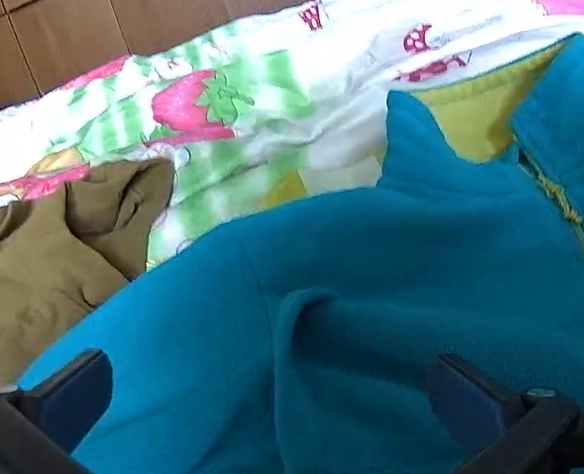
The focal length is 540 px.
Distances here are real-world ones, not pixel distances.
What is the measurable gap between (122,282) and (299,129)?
17.7cm

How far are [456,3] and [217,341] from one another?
0.605 meters

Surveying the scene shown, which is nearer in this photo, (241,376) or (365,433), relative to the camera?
(365,433)

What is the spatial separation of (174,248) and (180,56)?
1.768 feet

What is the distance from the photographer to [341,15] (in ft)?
2.808

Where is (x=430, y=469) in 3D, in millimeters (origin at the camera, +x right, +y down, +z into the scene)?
(47, 78, 165)

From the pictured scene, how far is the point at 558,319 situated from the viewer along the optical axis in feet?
0.693

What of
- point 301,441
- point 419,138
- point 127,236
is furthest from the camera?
point 127,236

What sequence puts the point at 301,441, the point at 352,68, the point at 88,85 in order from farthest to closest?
the point at 88,85 → the point at 352,68 → the point at 301,441

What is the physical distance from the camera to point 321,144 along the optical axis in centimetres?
38.4

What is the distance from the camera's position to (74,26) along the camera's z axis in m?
1.860

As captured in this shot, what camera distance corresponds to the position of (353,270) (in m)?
0.252

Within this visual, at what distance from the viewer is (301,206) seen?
272mm

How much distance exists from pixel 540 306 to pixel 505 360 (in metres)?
0.056

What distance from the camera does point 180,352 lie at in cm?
22.7

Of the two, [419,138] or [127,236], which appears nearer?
[419,138]

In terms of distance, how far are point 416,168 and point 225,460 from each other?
184 millimetres

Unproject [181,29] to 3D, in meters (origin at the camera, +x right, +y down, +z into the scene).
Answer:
(-0.420, -0.800, 1.936)

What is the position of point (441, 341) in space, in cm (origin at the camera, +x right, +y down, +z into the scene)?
(5.5, 3.9, 19.2)

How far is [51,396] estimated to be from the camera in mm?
99

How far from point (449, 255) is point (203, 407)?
13.2cm

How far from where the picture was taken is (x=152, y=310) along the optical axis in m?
0.246

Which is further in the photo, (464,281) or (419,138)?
(419,138)
